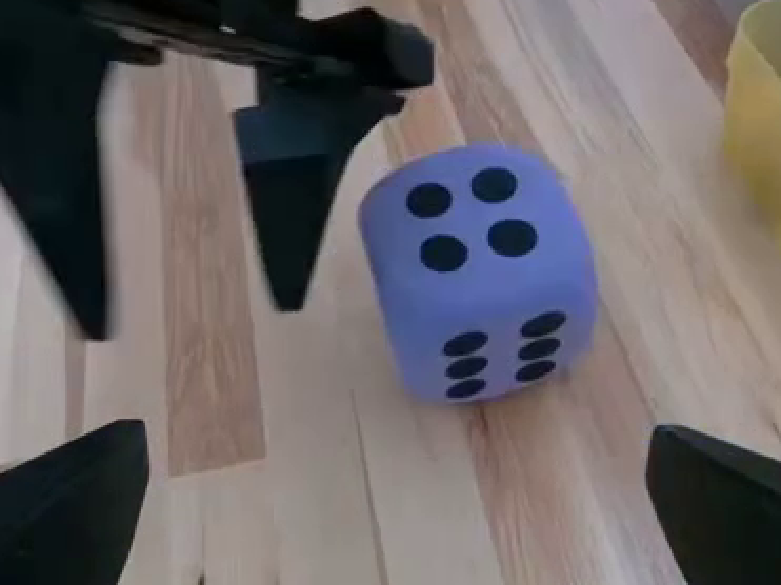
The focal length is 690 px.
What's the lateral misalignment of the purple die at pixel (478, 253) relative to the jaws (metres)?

0.040 metres right

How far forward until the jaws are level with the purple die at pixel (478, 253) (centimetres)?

14.3 centimetres

